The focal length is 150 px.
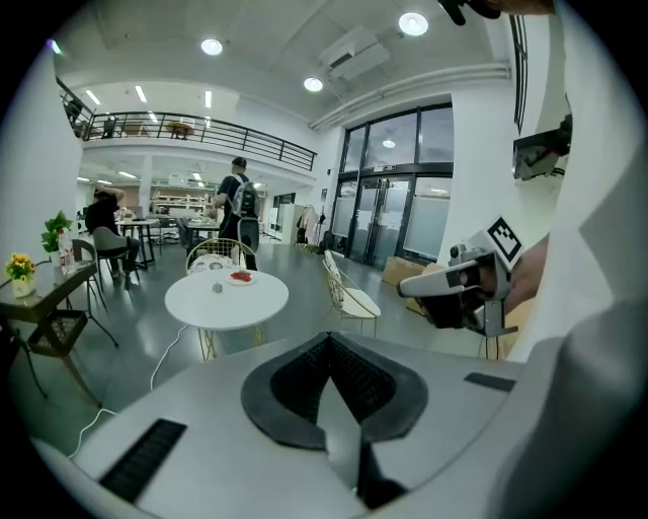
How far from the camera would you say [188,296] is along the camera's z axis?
0.447 m

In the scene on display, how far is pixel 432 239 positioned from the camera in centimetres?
291.0

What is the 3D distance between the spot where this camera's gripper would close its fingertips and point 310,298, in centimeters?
205.1

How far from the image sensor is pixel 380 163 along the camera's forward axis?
12.220ft

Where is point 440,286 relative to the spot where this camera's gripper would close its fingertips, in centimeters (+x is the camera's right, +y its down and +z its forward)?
(13.6, -1.9, 5.4)

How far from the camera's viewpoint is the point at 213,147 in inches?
125.01

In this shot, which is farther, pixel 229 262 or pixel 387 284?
pixel 387 284

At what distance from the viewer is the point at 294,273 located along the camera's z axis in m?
2.939

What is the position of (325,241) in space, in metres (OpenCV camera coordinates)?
(-0.019, -0.540, 4.894)

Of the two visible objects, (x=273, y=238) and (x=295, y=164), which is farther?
(x=273, y=238)

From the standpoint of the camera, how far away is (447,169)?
244.8cm

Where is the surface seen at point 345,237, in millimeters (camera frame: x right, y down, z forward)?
(619, -656, 4763)

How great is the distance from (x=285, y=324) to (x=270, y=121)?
5971 millimetres

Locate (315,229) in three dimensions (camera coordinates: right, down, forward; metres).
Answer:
(-0.346, -0.936, 4.886)

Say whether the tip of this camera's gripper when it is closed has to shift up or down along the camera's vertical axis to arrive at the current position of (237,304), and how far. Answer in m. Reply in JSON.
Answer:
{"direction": "down", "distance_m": 0.109}

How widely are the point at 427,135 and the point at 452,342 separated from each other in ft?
13.888

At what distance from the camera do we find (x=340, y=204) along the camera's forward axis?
4878mm

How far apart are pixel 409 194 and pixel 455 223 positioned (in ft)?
4.399

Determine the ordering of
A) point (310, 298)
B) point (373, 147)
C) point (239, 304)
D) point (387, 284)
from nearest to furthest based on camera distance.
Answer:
point (239, 304) < point (310, 298) < point (387, 284) < point (373, 147)

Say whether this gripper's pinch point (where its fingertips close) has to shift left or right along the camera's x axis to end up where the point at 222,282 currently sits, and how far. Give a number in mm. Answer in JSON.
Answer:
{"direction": "left", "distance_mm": 476}

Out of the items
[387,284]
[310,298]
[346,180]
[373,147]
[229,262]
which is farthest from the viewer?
[346,180]

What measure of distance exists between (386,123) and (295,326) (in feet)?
17.906

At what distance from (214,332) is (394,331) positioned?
181.5 centimetres

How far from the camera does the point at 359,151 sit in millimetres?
4202

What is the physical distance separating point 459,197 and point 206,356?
13.187 feet

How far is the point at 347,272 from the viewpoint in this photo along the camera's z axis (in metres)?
3.438
